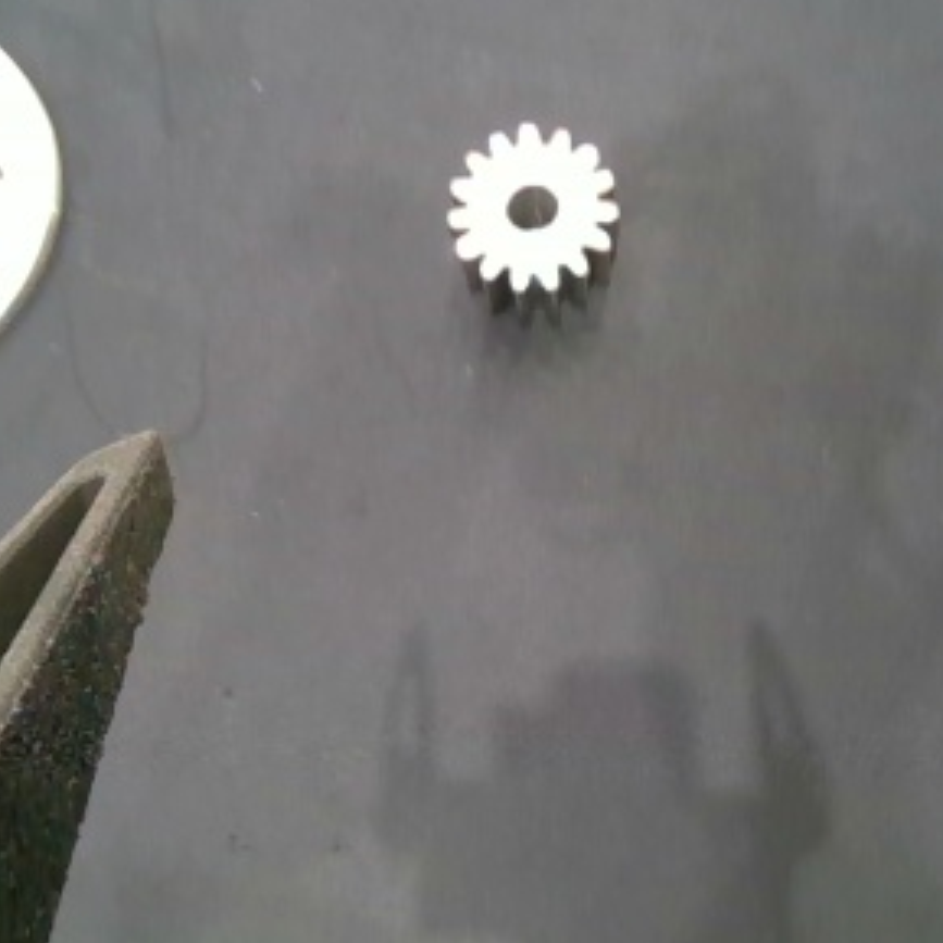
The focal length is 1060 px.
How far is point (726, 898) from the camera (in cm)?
31.0
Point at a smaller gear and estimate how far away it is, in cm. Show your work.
Position in the image: (536, 216)
Opposite edges: (452, 210), (614, 228)
Size in pixels = √((614 - 452)² + (228 - 210)²) = 163 px
True size ≈ 4.8 cm
Distance = focal length × true size / size in pixels = 1060 × 4.8 / 163 = 31.2 cm
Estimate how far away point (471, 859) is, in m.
0.318
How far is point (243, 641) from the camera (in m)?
0.333
